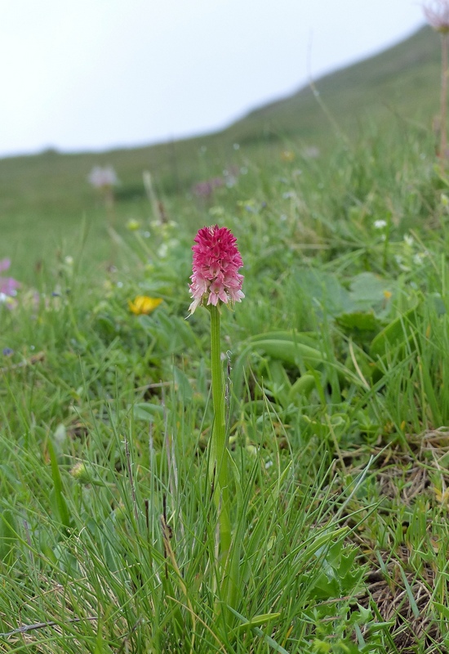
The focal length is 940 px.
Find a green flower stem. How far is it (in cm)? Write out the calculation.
Location: (218, 442)
Edges: (211, 305), (223, 582)
Size in pixels = √((223 - 211)² + (582 - 305)²) = 277 px
True size ≈ 12.5 cm
Distance = focal length × true size / size in pixels = 940 × 12.5 / 277 = 42.4 cm
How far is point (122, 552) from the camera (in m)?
0.454
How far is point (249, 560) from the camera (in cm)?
44.3
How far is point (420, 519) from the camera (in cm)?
50.9
